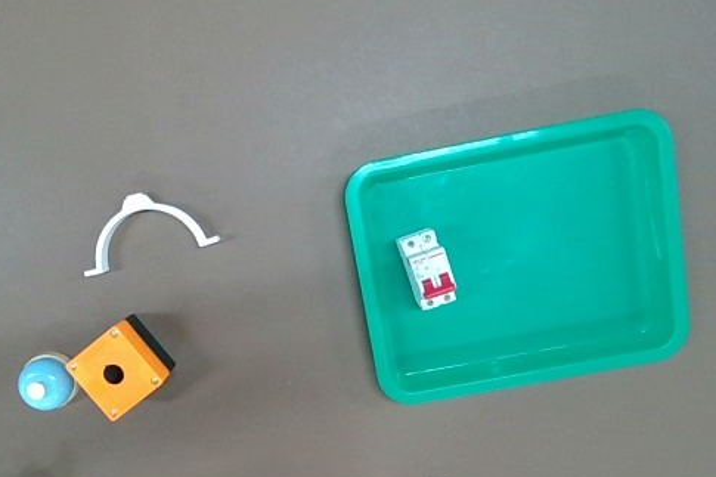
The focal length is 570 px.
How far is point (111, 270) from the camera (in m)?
0.63
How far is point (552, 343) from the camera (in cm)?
62.6
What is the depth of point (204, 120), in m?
0.60
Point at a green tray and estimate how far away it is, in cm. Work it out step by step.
Location: (554, 220)
Endpoints: (360, 287), (680, 229)
Size in the image = sqrt((680 - 360)^2 + (287 - 229)^2) = 325 px
Physical size: about 33.0 cm
Distance = focal length * physical size / size in the image = 570 * 33.0 / 325 = 57.9 cm
